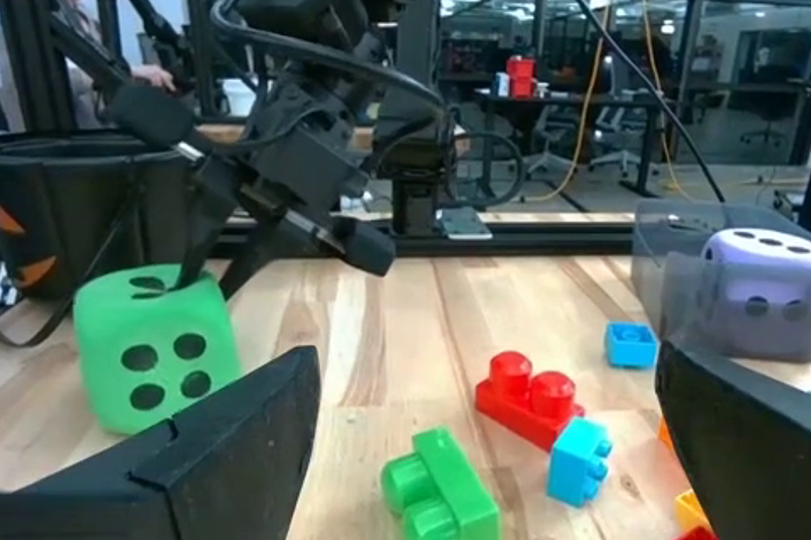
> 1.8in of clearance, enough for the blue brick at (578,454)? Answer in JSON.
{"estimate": true}
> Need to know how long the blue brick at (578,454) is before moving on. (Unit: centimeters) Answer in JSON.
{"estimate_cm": 4.4}
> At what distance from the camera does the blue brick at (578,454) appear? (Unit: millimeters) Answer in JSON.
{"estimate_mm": 278}
